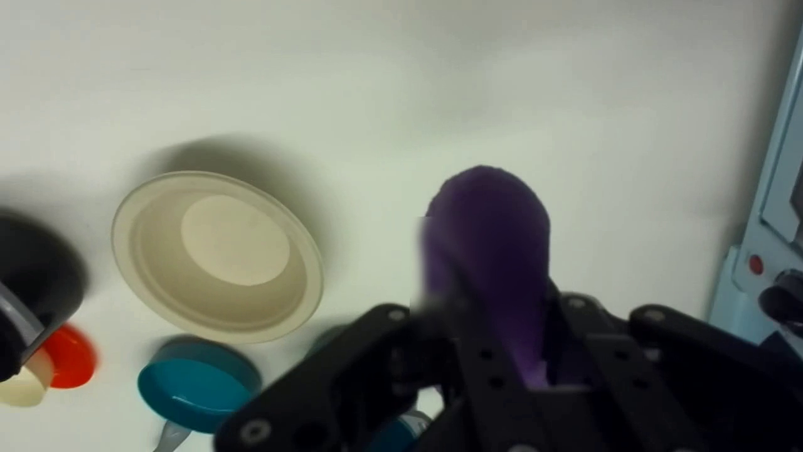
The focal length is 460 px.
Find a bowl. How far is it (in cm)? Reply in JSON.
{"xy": [218, 256], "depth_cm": 38.4}
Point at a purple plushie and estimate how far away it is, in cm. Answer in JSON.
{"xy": [483, 243], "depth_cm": 13.8}
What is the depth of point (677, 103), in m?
0.299
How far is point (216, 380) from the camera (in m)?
0.469
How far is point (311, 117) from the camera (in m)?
0.317
